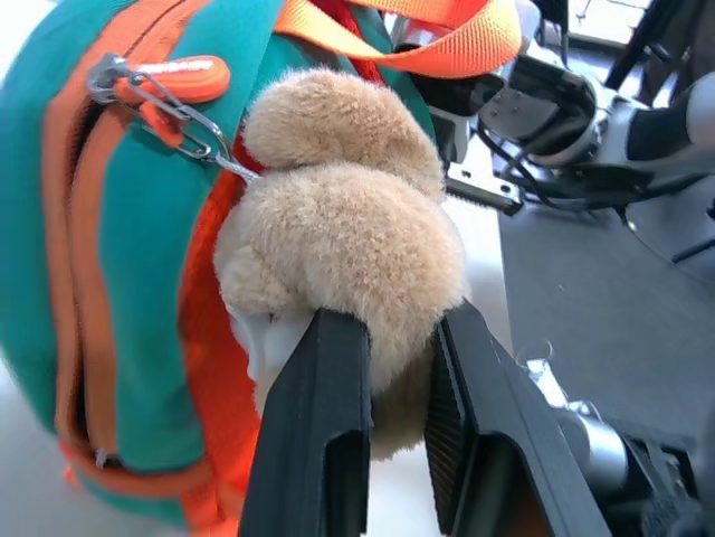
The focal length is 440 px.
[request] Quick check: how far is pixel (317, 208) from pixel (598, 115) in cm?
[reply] 28.0cm
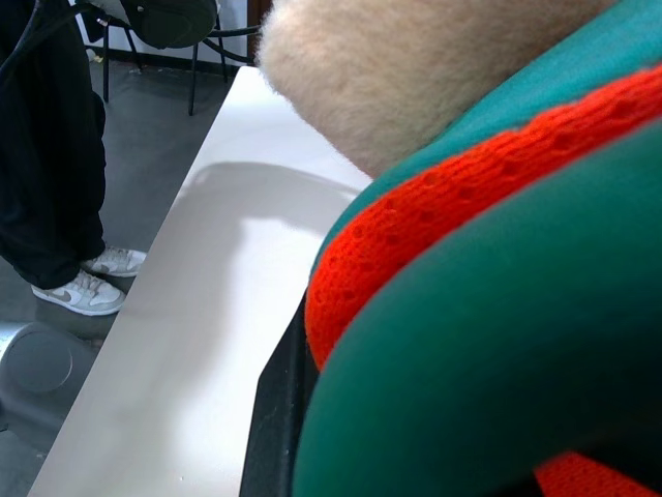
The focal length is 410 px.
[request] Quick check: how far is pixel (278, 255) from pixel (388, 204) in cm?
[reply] 30.9cm
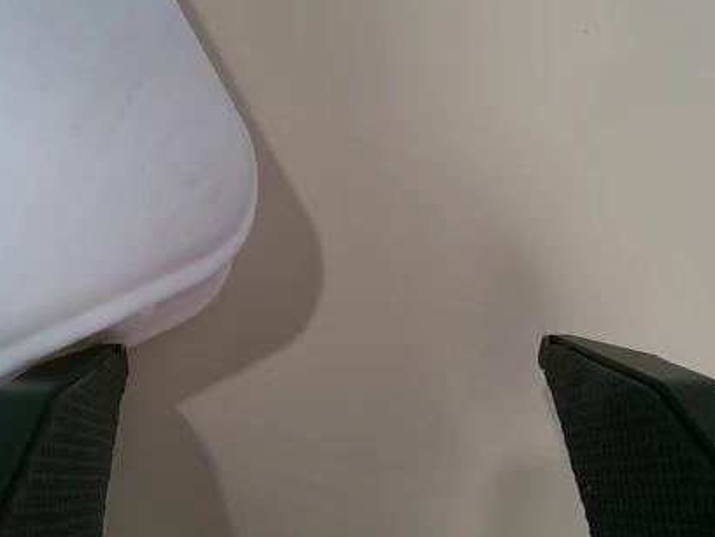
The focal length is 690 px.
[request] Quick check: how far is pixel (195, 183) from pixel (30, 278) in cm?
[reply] 2.3cm
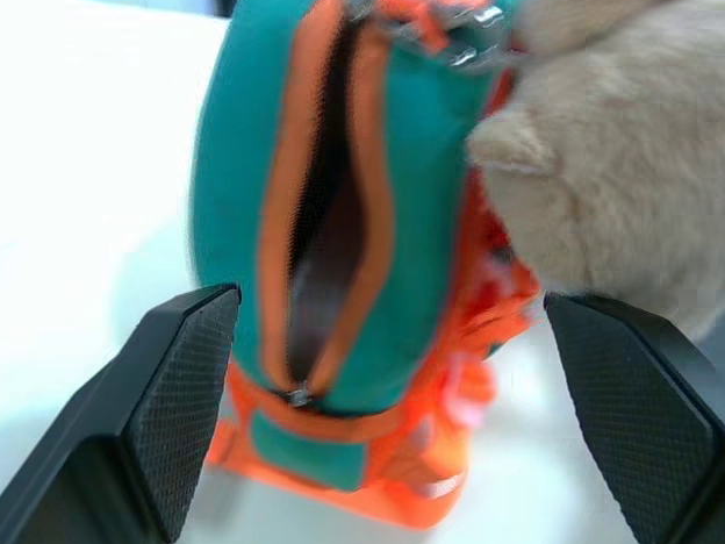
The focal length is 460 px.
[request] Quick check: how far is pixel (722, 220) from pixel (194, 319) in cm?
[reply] 9.8cm
